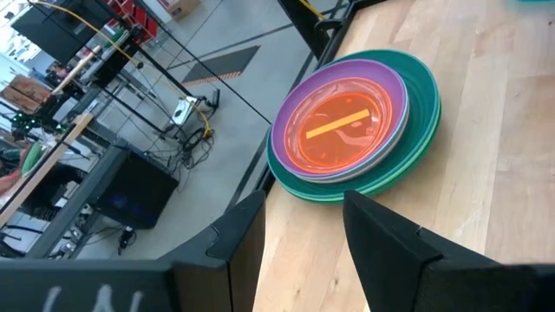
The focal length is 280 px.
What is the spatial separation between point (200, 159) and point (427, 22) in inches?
88.94

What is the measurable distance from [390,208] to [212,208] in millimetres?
1807

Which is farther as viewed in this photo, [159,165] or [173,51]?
[173,51]

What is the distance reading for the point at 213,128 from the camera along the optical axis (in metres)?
2.700

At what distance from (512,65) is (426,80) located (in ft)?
0.374

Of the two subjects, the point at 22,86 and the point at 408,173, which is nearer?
the point at 408,173

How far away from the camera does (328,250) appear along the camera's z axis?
35.4 centimetres

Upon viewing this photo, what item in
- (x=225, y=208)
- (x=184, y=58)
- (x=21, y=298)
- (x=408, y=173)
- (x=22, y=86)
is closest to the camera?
(x=21, y=298)

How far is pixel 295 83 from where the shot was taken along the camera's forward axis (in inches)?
90.05

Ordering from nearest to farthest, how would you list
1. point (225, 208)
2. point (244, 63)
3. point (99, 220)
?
1. point (225, 208)
2. point (99, 220)
3. point (244, 63)

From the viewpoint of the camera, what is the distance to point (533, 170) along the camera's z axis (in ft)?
0.903

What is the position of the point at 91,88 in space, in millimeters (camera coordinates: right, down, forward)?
(-1566, -580, 2313)

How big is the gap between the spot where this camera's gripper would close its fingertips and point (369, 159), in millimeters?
237

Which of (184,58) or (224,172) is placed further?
(184,58)

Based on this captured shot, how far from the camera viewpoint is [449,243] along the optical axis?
0.066 m

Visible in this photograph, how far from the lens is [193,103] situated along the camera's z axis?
290.5 centimetres

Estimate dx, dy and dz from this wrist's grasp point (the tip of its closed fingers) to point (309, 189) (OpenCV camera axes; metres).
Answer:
(0.028, 0.021, 0.260)

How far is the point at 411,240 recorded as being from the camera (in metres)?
0.067

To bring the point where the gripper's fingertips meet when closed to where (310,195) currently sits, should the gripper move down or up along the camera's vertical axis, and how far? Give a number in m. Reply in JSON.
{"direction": "down", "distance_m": 0.028}

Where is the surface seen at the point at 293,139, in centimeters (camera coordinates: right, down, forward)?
(2.0, -2.9, 41.3)

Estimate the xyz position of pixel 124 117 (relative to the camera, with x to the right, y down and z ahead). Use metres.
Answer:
(-1.962, -0.520, 3.524)

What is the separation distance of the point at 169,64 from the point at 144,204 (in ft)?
9.777

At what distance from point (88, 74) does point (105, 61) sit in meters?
0.190

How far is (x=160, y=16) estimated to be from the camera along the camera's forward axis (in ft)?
17.975

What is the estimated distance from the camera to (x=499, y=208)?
0.898 ft

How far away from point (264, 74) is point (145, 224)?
5.610 feet

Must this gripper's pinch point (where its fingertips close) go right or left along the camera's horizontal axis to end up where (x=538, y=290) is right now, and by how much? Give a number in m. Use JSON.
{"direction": "right", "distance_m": 0.023}
